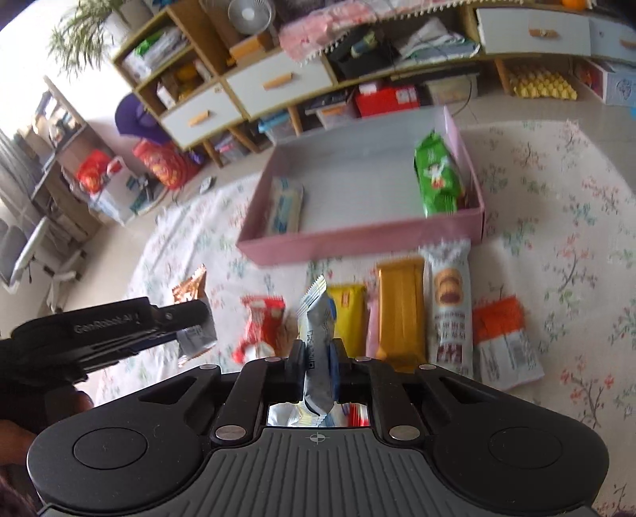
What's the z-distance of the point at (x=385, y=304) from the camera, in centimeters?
Approximately 21.3cm.
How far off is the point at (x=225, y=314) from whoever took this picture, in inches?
The depth is 12.4in.
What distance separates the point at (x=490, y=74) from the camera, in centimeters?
Its depth is about 78.2cm.
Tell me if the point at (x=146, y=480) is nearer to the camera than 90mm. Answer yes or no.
yes
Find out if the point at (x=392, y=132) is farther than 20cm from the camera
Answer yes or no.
yes
